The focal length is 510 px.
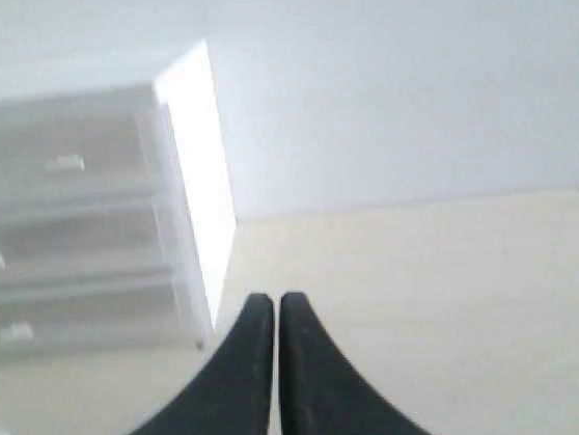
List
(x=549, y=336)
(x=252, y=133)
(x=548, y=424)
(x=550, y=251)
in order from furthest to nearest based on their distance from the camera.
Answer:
1. (x=252, y=133)
2. (x=550, y=251)
3. (x=549, y=336)
4. (x=548, y=424)

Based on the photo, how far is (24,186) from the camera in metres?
0.44

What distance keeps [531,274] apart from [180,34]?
18.69 inches

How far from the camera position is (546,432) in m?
0.35

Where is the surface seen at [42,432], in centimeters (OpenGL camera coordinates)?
(-19.1, -16.6, -40.5)

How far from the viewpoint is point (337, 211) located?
70.4 cm

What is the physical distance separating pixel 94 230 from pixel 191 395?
420 millimetres

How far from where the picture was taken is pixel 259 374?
8.3 centimetres

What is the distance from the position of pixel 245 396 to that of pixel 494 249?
1.783ft

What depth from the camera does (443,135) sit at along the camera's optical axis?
0.67 m

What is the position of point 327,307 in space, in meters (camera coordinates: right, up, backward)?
(0.037, -0.088, -0.506)

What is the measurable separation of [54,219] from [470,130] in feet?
1.65

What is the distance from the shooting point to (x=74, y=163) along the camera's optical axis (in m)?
0.43

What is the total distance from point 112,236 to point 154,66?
6.22 inches

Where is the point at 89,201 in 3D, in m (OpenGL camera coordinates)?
(-0.176, 0.014, -0.449)

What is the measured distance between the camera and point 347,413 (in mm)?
72

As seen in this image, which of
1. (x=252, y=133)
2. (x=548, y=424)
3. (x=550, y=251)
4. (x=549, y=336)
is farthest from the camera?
(x=252, y=133)

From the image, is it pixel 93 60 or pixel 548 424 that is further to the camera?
pixel 93 60

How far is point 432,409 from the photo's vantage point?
0.38 m

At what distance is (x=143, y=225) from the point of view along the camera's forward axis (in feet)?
1.51

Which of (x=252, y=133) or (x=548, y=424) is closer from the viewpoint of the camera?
(x=548, y=424)
